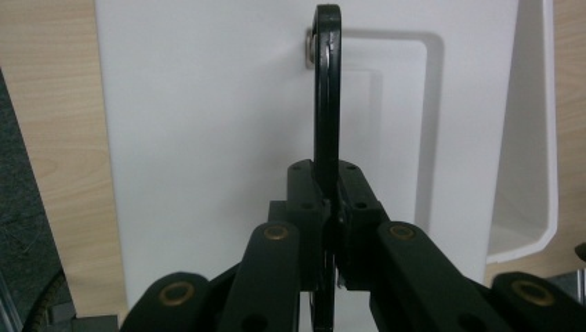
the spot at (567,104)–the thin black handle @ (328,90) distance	427 mm.
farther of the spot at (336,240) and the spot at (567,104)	The spot at (567,104).
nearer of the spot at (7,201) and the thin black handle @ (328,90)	The thin black handle @ (328,90).
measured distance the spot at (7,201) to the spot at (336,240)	1134 mm.
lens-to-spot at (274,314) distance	50 mm.
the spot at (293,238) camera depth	71 mm.
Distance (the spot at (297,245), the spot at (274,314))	20 mm.
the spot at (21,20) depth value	262 mm.
